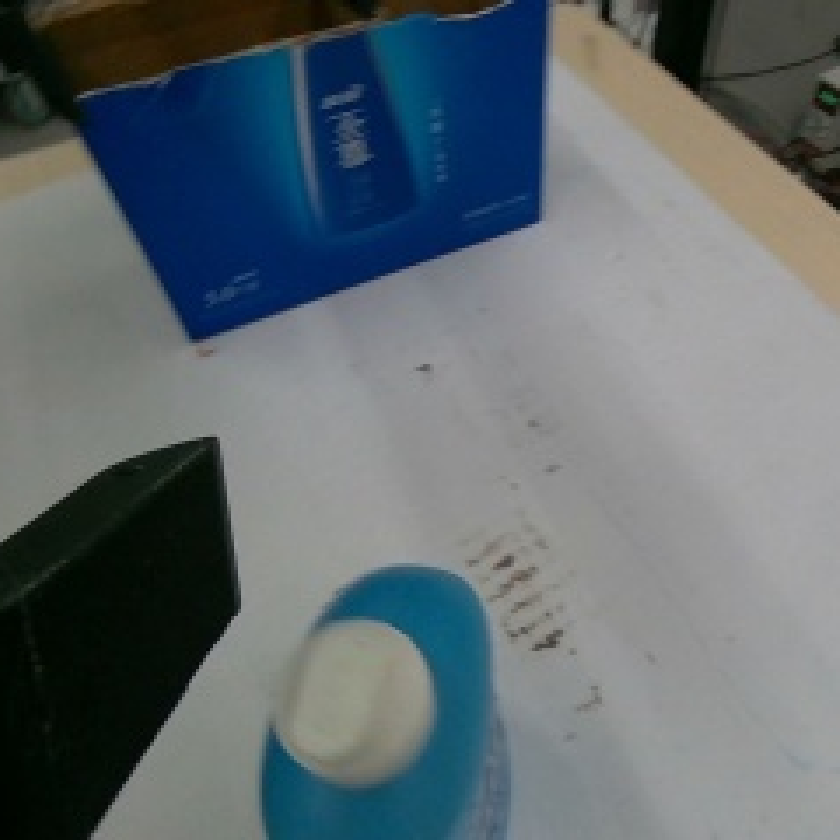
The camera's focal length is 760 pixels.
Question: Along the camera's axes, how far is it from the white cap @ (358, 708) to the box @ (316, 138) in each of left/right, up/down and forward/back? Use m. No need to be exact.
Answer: left: 0.08; up: 0.20; forward: 0.25

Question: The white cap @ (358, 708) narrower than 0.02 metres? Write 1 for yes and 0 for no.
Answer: 0

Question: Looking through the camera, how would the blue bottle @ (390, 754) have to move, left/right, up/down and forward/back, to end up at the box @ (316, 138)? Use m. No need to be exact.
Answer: left: 0.09; up: 0.22; forward: 0.25

